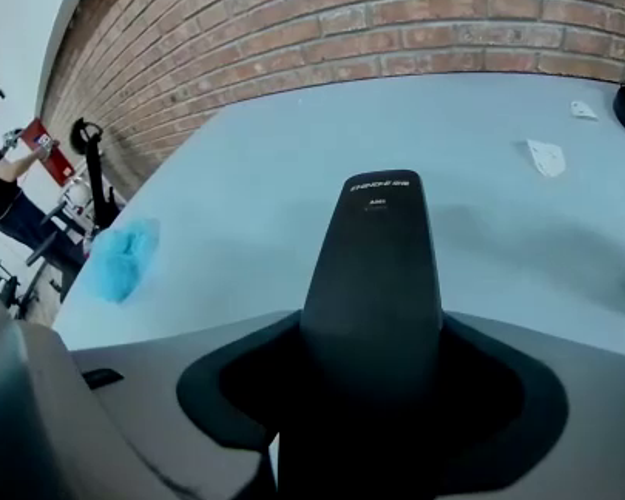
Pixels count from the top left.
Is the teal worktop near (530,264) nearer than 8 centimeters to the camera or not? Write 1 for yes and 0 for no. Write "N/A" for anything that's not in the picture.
0
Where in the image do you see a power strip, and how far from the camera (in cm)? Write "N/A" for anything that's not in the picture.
N/A
